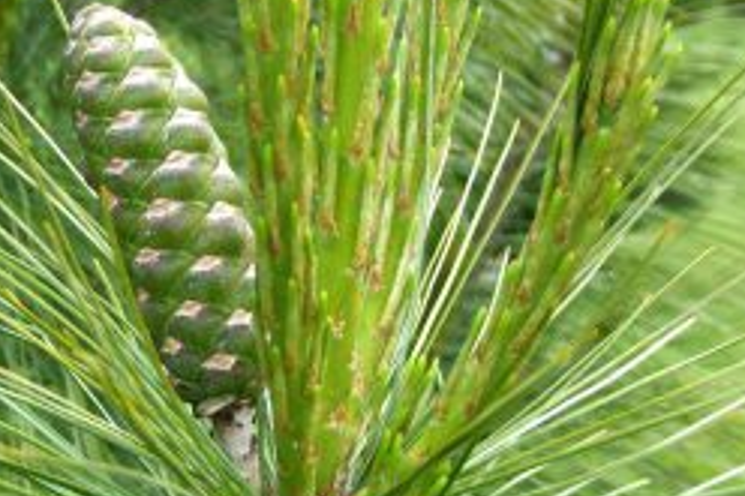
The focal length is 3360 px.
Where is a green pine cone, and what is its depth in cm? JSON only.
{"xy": [166, 202], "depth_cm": 50.0}
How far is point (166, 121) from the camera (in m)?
0.502
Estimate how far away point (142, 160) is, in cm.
50.2
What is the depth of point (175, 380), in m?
0.510
